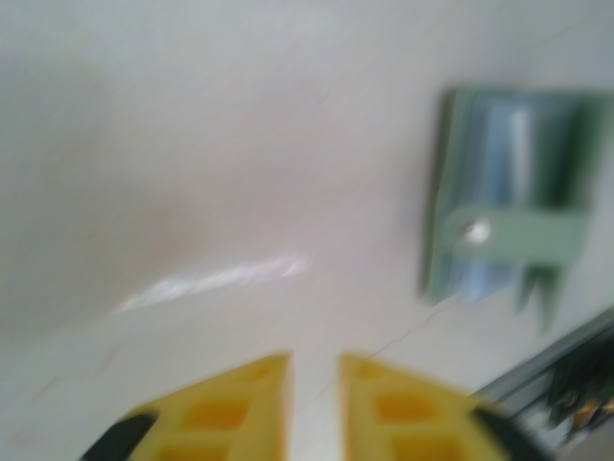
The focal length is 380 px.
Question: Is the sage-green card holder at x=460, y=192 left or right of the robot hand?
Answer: right

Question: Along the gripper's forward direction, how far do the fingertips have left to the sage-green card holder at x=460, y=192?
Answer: 8.9 cm

